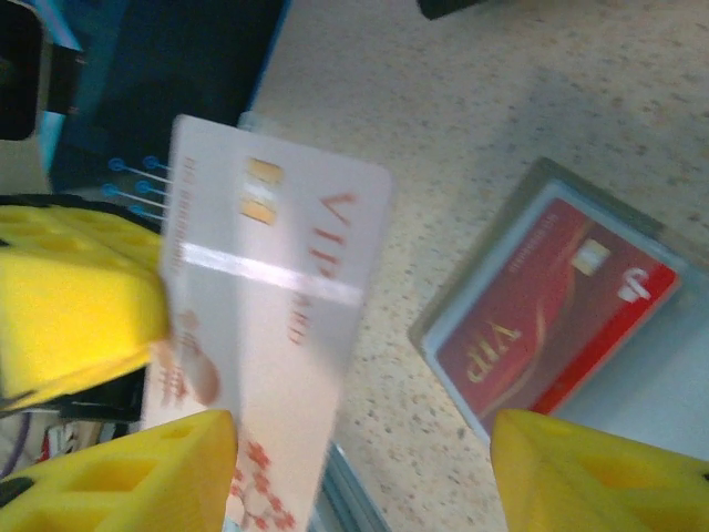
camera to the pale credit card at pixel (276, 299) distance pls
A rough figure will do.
~8 cm

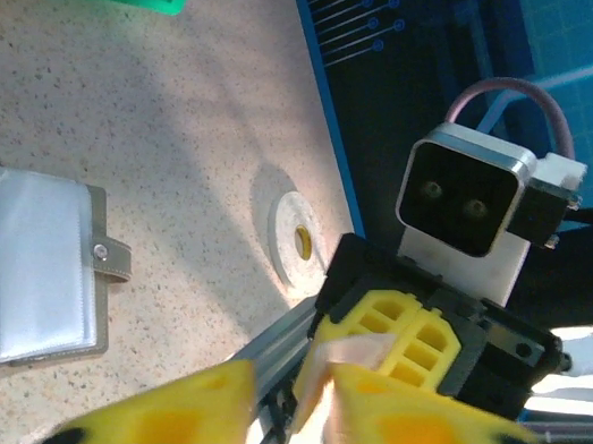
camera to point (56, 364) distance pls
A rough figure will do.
~24 cm

